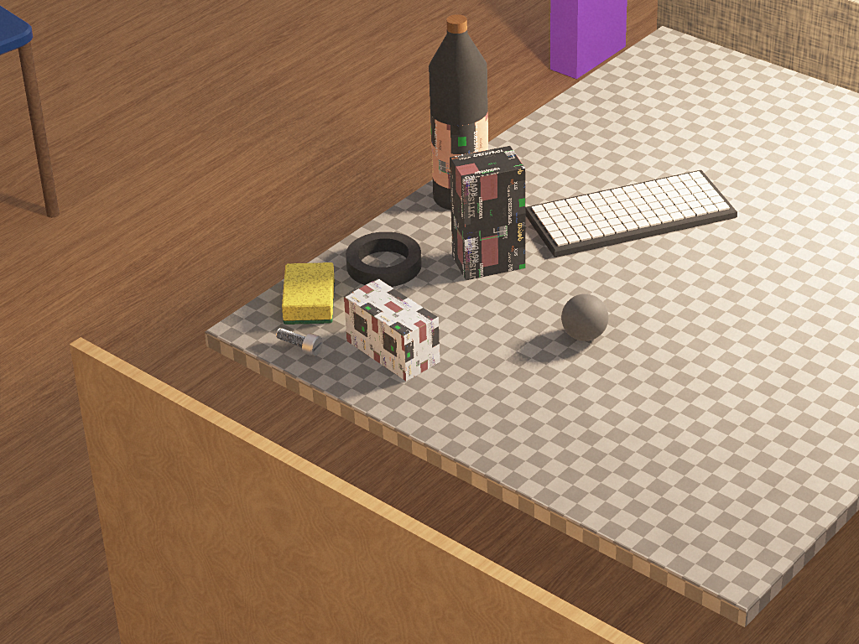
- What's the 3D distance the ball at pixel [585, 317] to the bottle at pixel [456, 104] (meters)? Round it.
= 0.4
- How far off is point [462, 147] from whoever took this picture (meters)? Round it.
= 3.0
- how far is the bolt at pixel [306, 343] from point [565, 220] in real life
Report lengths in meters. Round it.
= 0.5
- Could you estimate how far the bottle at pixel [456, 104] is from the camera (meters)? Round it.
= 3.0
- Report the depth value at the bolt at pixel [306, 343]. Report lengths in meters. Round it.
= 2.8
